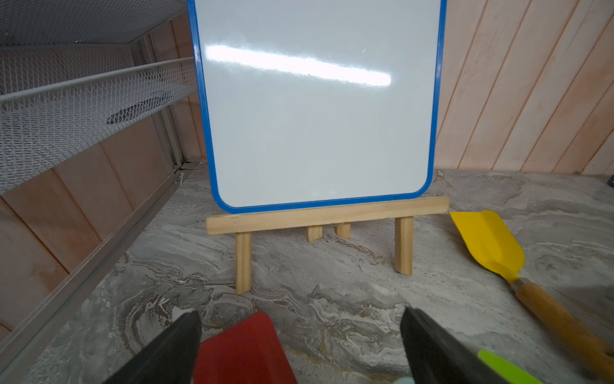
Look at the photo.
distance from camera to the blue-framed whiteboard at (318, 99): 16.7 centimetres
the point at (479, 207) depth from viewpoint: 34.4 centimetres
the red flat-bladed shovel at (243, 352) camera range: 17.6 centimetres
the red flat-bladed shovel at (243, 352) → the blue-framed whiteboard at (318, 99) length: 19.9 centimetres
the point at (389, 108) vs the point at (445, 116) nearer: the point at (389, 108)
distance camera to the point at (554, 231): 30.8 centimetres
more distant: the point at (459, 179) or the point at (257, 61): the point at (459, 179)
the point at (113, 264) depth estimate: 24.6 centimetres
